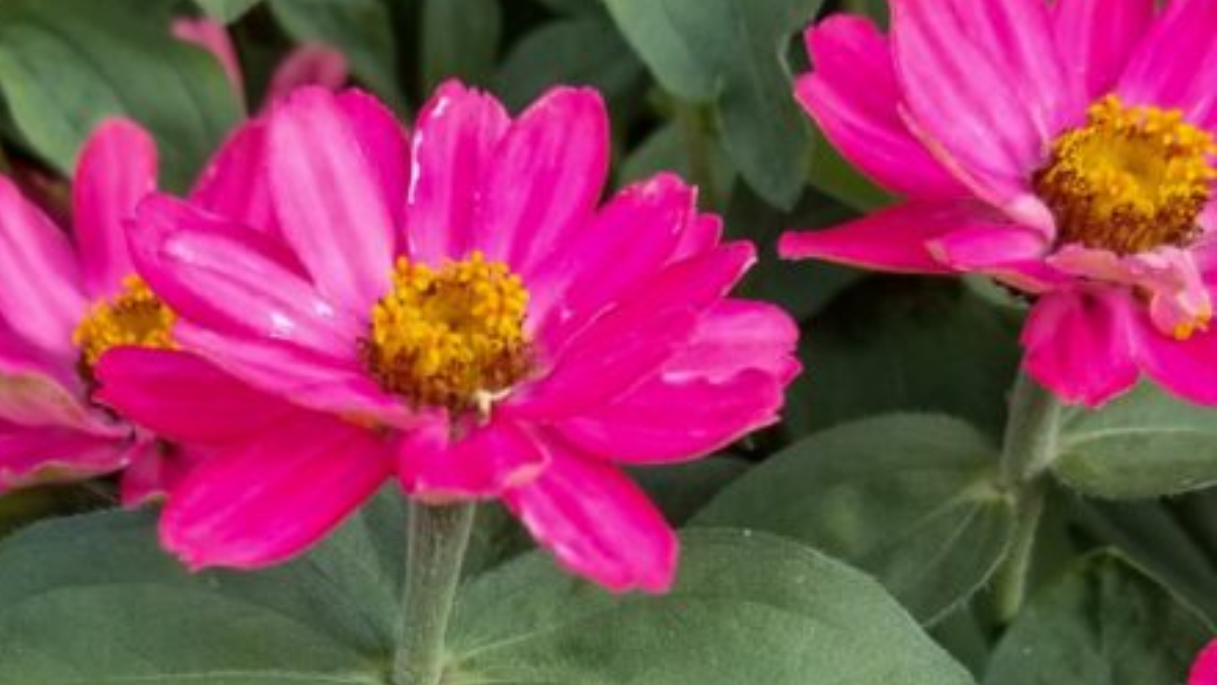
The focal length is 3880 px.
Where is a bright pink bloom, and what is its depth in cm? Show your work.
Pixel: (445, 332)
Edges: (100, 368), (790, 327)
Size in the image = √((790 − 100)² + (368 − 327)²) = 691 px
Real size ≈ 5.2 cm
Depth = focal length × real size / size in the image = 3880 × 5.2 / 691 = 29.2 cm
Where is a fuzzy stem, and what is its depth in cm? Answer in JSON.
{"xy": [429, 592], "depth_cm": 30.6}
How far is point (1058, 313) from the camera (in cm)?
31.4
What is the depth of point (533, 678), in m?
0.312
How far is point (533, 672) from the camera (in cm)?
31.3
